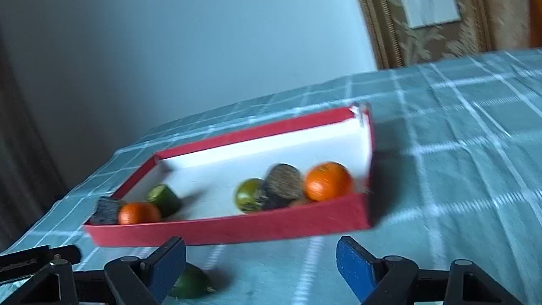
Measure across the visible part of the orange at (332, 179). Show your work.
Physical span ≈ 4.0 cm
Edge pixels: (303, 186), (350, 175)
Span in the image = √((350 − 303)² + (186 − 175)²) = 48 px
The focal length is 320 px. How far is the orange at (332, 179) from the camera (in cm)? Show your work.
Distance from the camera = focal length × physical span ÷ span in the image = 320 × 4.0 ÷ 48 = 26.7 cm
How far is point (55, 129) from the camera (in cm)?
103.0
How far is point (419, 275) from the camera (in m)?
0.085
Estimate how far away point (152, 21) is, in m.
0.879
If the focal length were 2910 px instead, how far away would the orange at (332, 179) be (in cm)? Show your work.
Distance from the camera = focal length × physical span ÷ span in the image = 2910 × 4.0 ÷ 48 = 242.5 cm
